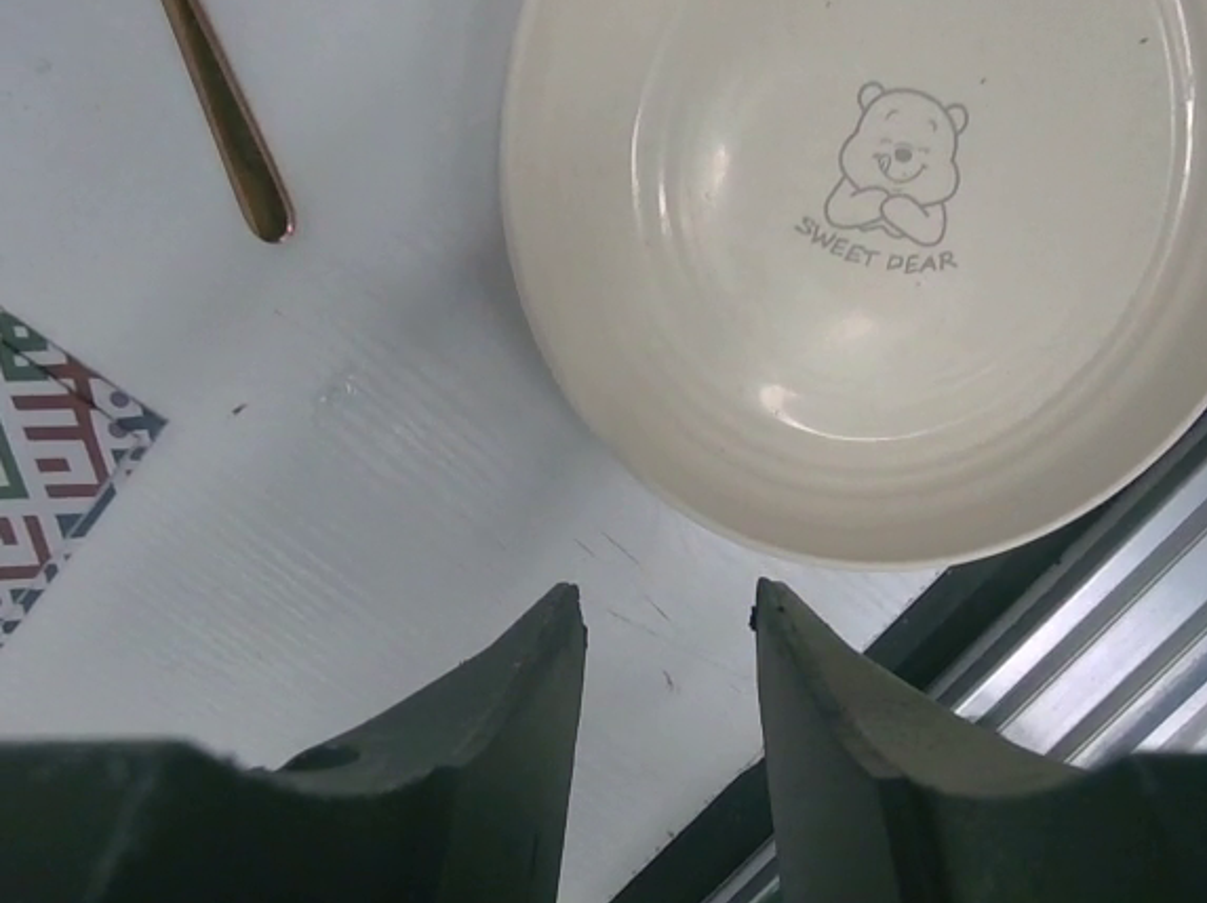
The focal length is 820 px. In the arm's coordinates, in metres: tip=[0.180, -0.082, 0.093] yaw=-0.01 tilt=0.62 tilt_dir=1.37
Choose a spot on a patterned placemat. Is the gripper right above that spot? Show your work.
Patterned placemat: pixel (76, 434)
Going straight down, the gripper lands at: (633, 482)
Offset right in the picture: about -0.139 m
Offset up in the picture: about 0.019 m
Picture right, in the arm's axes = (cos(yaw), sin(yaw)) = (cos(-0.01), sin(-0.01)) = (1.000, -0.010)
Picture up, in the arm's axes = (-sin(yaw), cos(yaw)) = (0.010, 1.000)
Move = offset right * picture right + offset up * picture up = -0.139 * (1.000, -0.010) + 0.019 * (0.010, 1.000) = (-0.139, 0.020) m
New position = tip + move = (0.180, -0.082) + (-0.139, 0.020) = (0.041, -0.062) m
Length of the move = sqrt((-0.139)^2 + 0.020^2) = 0.140 m
Lined up (within 0.02 m)? 0.140 >= 0.02, so no
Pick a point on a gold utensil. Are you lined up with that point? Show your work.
Gold utensil: pixel (245, 156)
Going straight down, the gripper lands at: (633, 482)
Offset right in the picture: about -0.089 m
Offset up in the picture: about 0.083 m
Picture right, in the arm's axes = (cos(yaw), sin(yaw)) = (cos(-0.01), sin(-0.01)) = (1.000, -0.010)
Picture up, in the arm's axes = (-sin(yaw), cos(yaw)) = (0.010, 1.000)
Move = offset right * picture right + offset up * picture up = -0.089 * (1.000, -0.010) + 0.083 * (0.010, 1.000) = (-0.088, 0.084) m
New position = tip + move = (0.180, -0.082) + (-0.088, 0.084) = (0.092, 0.002) m
Length of the move = sqrt((-0.088)^2 + 0.084^2) = 0.122 m
Lined up (within 0.02 m)? 0.122 >= 0.02, so no
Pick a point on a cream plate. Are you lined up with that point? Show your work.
Cream plate: pixel (892, 266)
Going straight down, the gripper lands at: (633, 482)
Offset right in the picture: about 0.069 m
Offset up in the picture: about 0.057 m
Picture right, in the arm's axes = (cos(yaw), sin(yaw)) = (cos(-0.01), sin(-0.01)) = (1.000, -0.010)
Picture up, in the arm's axes = (-sin(yaw), cos(yaw)) = (0.010, 1.000)
Move = offset right * picture right + offset up * picture up = 0.069 * (1.000, -0.010) + 0.057 * (0.010, 1.000) = (0.070, 0.056) m
New position = tip + move = (0.180, -0.082) + (0.070, 0.056) = (0.250, -0.026) m
Length of the move = sqrt(0.070^2 + 0.056^2) = 0.090 m
Lined up (within 0.02 m)? 0.090 >= 0.02, so no
